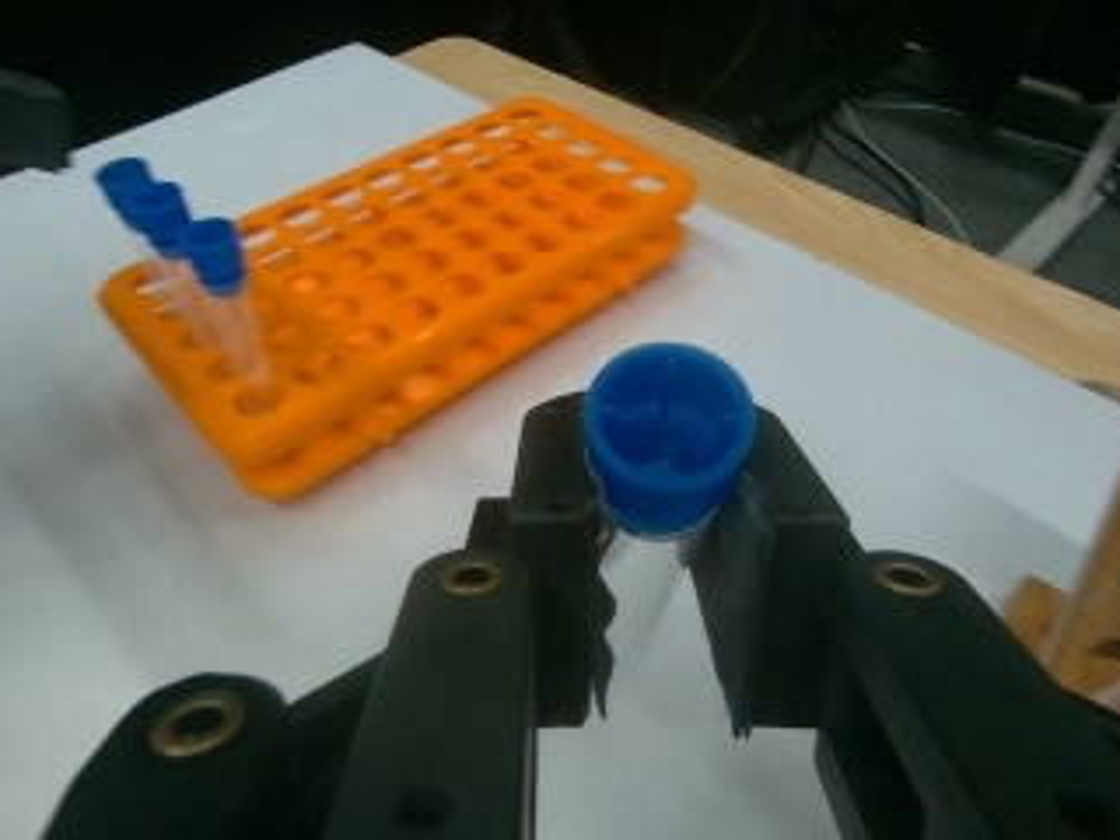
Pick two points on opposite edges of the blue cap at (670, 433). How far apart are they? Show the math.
Actual size ≈ 2.2 cm
Edge pixels: (670, 344), (670, 537)
Size in pixels = 537 - 344 = 193 px
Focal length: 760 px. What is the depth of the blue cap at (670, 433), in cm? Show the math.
Distance = focal length × actual size / size in pixels = 760 × 2.2 / 193 = 8.7 cm
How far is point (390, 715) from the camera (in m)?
0.053
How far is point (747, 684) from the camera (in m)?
0.080
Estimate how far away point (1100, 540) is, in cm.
18.6
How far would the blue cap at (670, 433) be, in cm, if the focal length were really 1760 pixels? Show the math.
Distance = focal length × actual size / size in pixels = 1760 × 2.2 / 193 = 20.1 cm
